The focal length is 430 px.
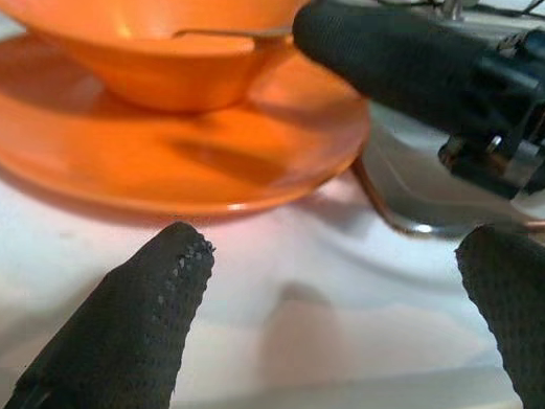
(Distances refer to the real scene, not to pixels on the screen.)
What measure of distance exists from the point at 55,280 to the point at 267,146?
0.404ft

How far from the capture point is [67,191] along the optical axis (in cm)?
16.9

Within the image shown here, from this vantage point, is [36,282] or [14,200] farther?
[14,200]

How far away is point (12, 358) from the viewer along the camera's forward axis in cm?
13.3

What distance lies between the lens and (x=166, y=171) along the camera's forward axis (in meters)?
0.204

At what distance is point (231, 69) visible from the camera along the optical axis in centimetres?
20.0

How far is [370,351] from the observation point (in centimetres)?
14.9

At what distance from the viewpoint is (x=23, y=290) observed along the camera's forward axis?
15.0 cm

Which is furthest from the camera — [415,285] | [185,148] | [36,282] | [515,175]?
[185,148]

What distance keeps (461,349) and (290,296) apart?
0.068m

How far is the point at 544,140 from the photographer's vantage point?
0.424 feet

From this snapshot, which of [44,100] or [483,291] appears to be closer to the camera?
[483,291]

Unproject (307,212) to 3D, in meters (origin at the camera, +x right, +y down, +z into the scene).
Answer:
(0.017, 0.004, 0.201)

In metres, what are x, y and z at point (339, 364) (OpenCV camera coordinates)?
(0.023, 0.056, 0.144)

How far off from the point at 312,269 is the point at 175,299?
0.101 meters

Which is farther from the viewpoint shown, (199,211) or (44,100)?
(44,100)

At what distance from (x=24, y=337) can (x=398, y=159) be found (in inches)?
7.83

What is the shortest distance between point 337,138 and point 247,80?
0.058 meters

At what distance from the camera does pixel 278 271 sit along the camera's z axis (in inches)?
6.76

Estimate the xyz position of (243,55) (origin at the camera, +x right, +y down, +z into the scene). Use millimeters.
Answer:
(-13, -65, 187)

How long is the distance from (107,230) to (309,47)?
10.6cm

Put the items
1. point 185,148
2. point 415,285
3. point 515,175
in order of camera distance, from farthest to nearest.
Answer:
point 185,148 → point 415,285 → point 515,175

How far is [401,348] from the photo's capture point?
0.151 m
